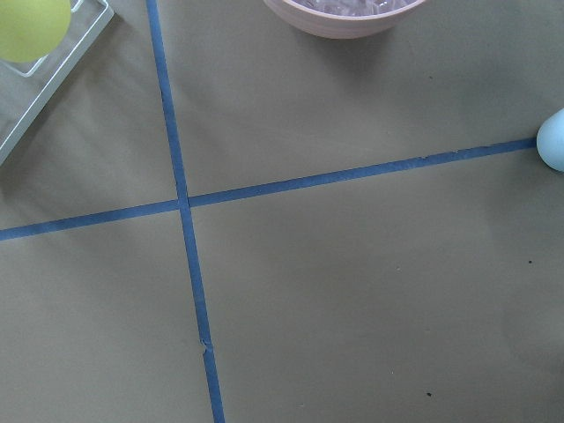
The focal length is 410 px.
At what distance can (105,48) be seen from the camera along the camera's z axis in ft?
1.30

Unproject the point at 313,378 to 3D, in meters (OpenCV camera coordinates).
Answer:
(0.029, 0.153, 0.381)

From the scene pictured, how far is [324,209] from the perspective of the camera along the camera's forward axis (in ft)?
1.28

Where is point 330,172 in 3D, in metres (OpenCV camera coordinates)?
(0.046, -0.040, 0.394)

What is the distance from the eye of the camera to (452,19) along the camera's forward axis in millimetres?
407

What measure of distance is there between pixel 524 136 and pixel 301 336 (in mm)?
291

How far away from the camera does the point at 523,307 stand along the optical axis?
1.279 ft

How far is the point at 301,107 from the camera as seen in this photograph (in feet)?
1.30

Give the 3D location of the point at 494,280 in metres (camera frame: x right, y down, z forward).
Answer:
(0.203, 0.064, 0.391)

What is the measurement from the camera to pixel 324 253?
15.31 inches

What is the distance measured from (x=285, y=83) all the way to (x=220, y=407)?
0.31 metres

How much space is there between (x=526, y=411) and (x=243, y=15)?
0.47 m

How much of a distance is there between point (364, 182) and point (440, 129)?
0.301 feet

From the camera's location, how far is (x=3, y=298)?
379 millimetres

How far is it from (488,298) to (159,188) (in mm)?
330

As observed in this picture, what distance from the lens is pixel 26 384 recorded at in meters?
0.37

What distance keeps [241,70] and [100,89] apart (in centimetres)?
13.6

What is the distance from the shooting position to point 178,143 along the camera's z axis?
392 mm
